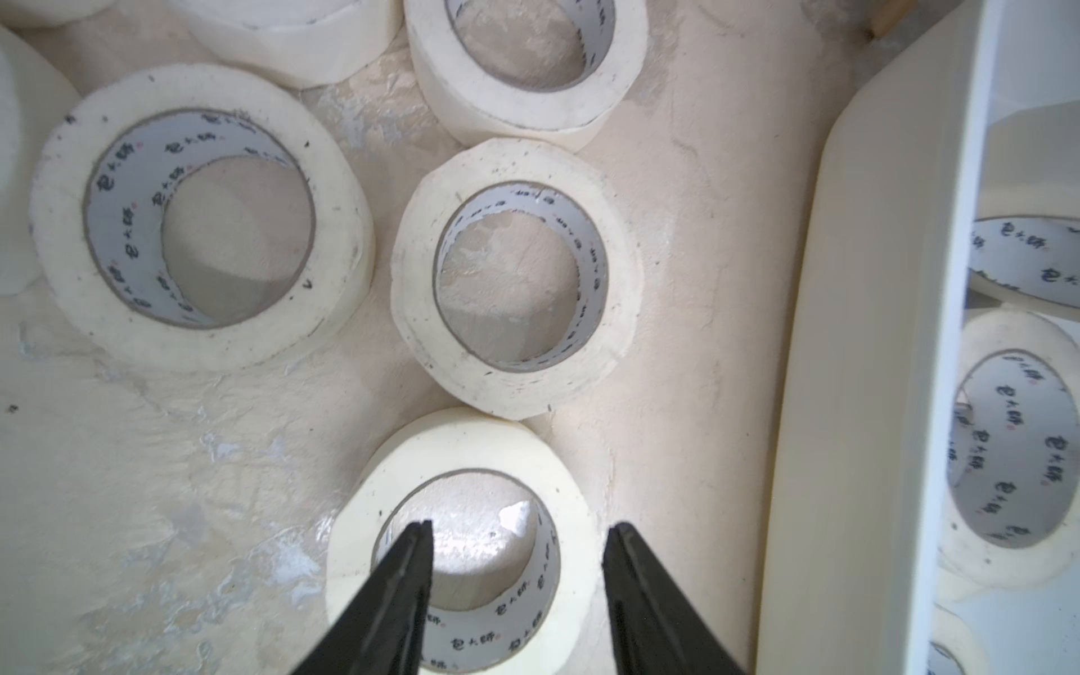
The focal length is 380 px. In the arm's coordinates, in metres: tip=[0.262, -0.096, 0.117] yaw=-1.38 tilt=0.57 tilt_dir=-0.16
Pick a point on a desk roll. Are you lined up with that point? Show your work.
Desk roll: pixel (467, 445)
Going straight down, the gripper lands at: (490, 464)
Offset right in the picture ≈ -0.010 m
Offset up in the picture ≈ 0.009 m
Picture right, in the arm's axes = (cos(yaw), sin(yaw)) = (cos(-1.38), sin(-1.38)) = (0.190, -0.982)
Picture up, in the arm's axes = (-sin(yaw), cos(yaw)) = (0.982, 0.190)
Move = offset right × picture right + offset up × picture up = -0.010 × (0.190, -0.982) + 0.009 × (0.982, 0.190) = (0.007, 0.012) m
Target = tip + move = (0.262, -0.096) + (0.007, 0.012) = (0.269, -0.084) m
Length of the move = √(0.007² + 0.012²) = 0.014 m
Lined up (within 0.02 m)? 0.014 < 0.02, so yes
